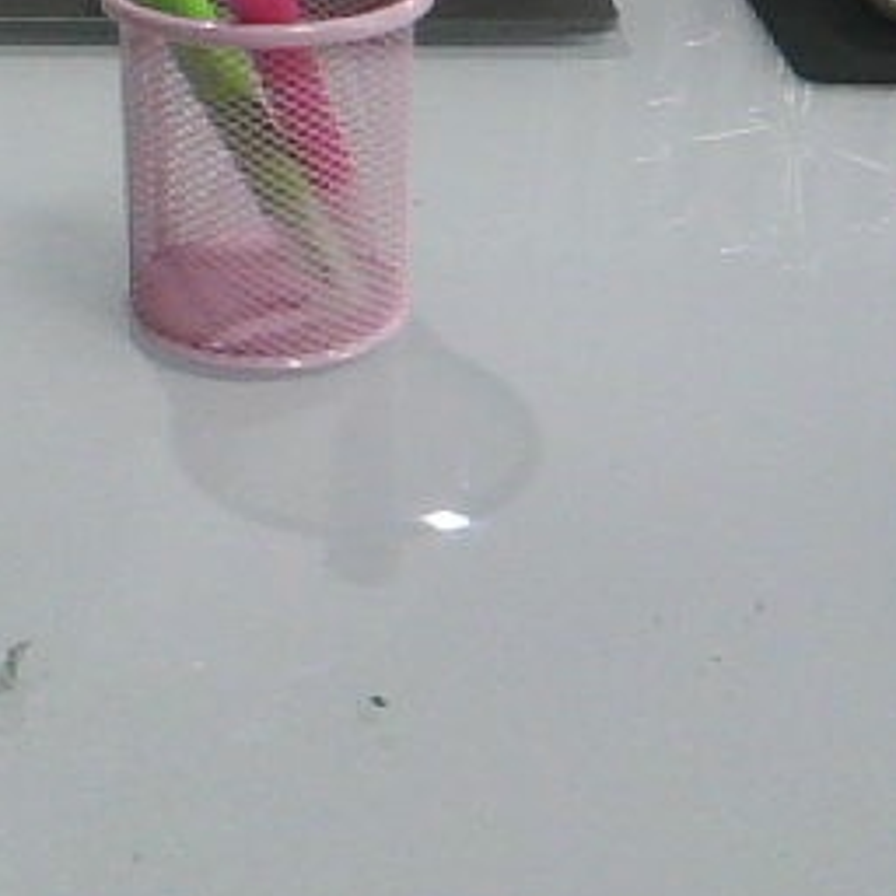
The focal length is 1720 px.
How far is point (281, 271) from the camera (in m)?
0.449
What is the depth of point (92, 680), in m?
0.356
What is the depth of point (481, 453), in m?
0.433
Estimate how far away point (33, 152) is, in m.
0.614
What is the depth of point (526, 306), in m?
0.503
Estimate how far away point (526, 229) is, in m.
0.553
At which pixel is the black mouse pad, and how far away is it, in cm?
(838, 22), 72.2 cm
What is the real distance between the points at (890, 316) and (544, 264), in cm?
10.1
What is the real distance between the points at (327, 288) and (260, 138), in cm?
4.7
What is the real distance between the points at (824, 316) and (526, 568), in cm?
15.6
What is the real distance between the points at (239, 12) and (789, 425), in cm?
17.7
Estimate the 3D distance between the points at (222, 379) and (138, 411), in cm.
2.4
